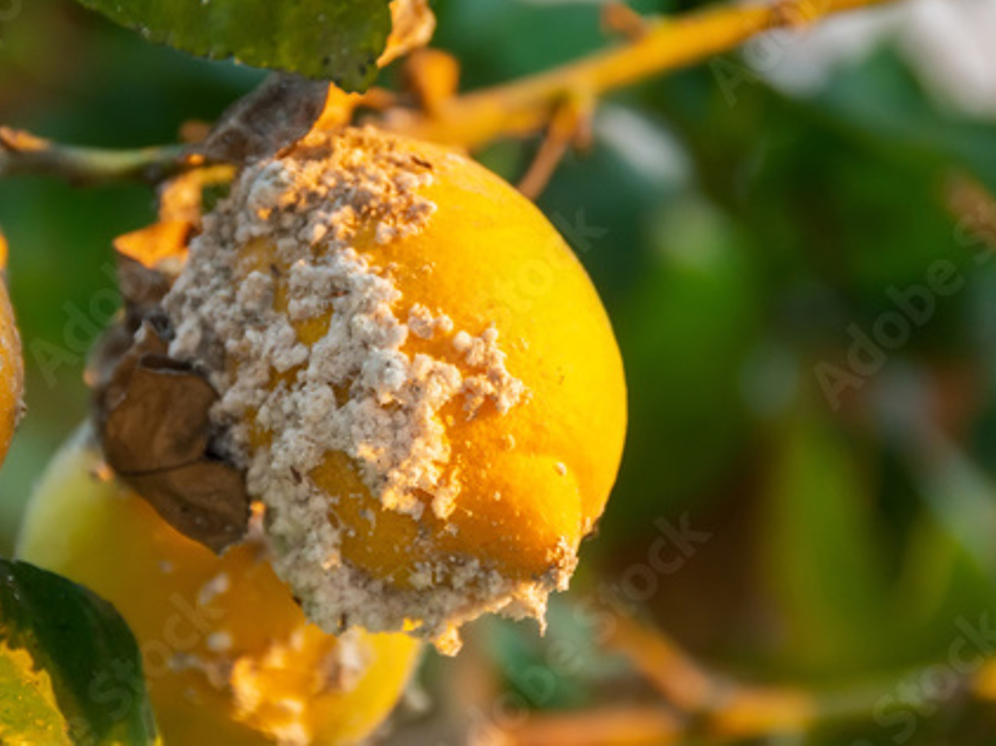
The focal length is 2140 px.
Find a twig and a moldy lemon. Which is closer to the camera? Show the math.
Twig: at (88, 159), depth: about 33.5 cm
Moldy lemon: at (404, 381), depth: about 29.2 cm
Compare the depths: 29.2 < 33.5
Closer to the camera: moldy lemon
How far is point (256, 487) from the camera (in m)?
0.306
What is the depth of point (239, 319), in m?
0.306
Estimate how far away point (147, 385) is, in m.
0.311
